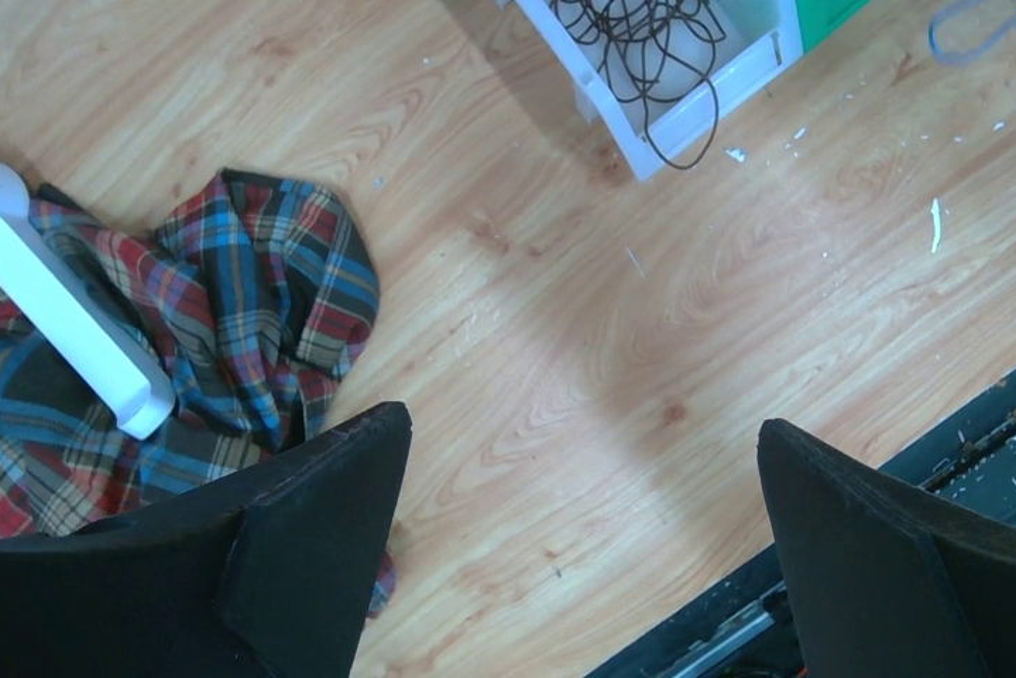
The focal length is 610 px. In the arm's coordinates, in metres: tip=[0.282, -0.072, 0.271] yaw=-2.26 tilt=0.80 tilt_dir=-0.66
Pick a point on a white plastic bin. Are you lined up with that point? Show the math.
White plastic bin: pixel (761, 48)
Going straight down, the gripper lands at: (600, 343)
Gap right in the picture ≈ 0.088 m
Gap up in the picture ≈ 0.171 m
Picture right, in the arm's axes = (cos(yaw), sin(yaw)) = (cos(-2.26), sin(-2.26)) = (-0.636, -0.772)
Picture up, in the arm's axes = (-sin(yaw), cos(yaw)) = (0.772, -0.636)
Move = gap right × picture right + gap up × picture up = 0.088 × (-0.636, -0.772) + 0.171 × (0.772, -0.636) = (0.076, -0.177) m
Target = tip + move = (0.282, -0.072) + (0.076, -0.177) = (0.358, -0.249) m
Distance to move = √(0.076² + (-0.177)²) = 0.193 m
Lined up (within 0.02 m)? 0.193 ≥ 0.02, so no
